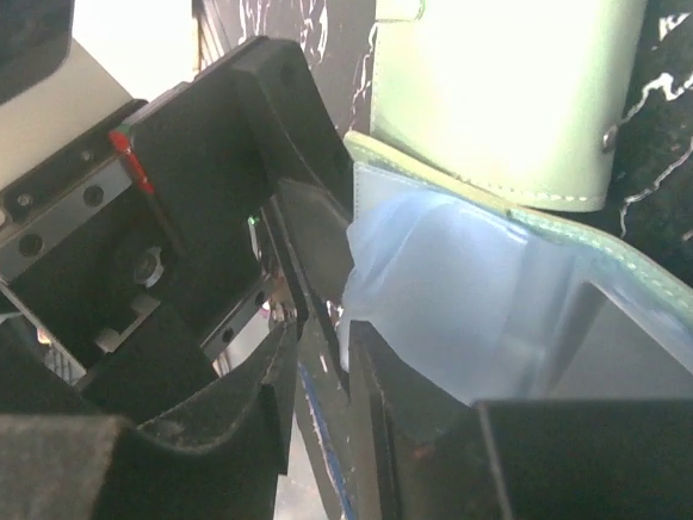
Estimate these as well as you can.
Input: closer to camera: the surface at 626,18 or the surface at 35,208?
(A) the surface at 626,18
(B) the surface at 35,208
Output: A
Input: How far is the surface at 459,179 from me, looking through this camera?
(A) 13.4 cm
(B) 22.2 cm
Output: A
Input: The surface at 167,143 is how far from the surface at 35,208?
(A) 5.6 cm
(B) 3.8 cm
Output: B
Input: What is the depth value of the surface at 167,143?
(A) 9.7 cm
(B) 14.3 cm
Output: B
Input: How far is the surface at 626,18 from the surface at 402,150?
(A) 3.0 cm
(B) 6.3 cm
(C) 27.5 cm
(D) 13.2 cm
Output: B
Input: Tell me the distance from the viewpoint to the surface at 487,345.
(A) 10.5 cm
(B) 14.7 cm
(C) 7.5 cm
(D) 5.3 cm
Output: B
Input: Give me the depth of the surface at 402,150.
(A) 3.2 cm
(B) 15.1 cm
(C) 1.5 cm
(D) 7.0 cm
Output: B
